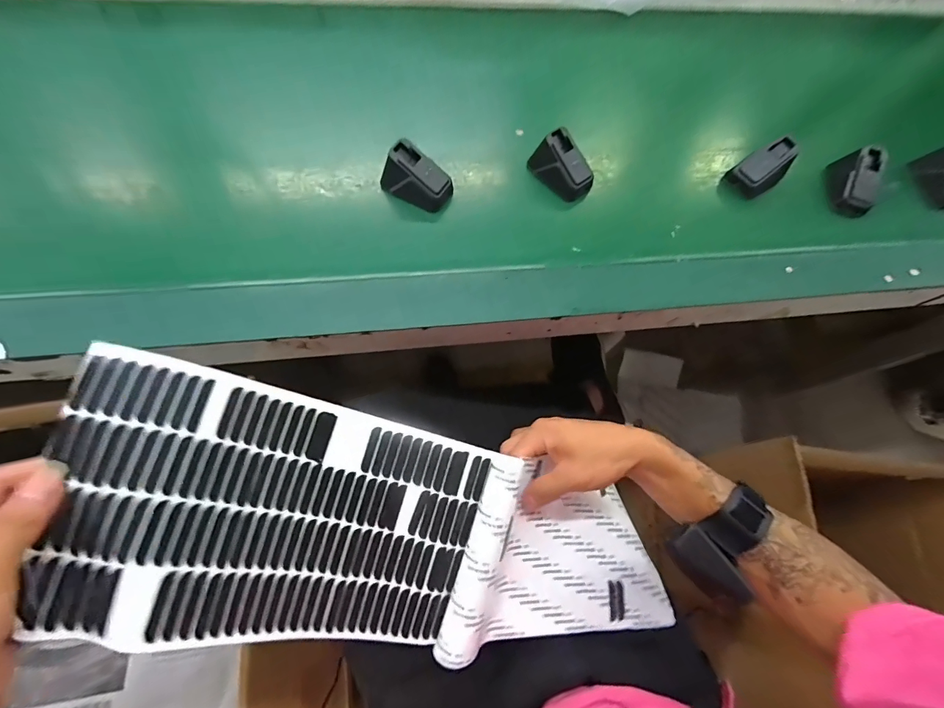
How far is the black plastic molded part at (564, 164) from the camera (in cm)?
43.8
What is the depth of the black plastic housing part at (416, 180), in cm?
41.3
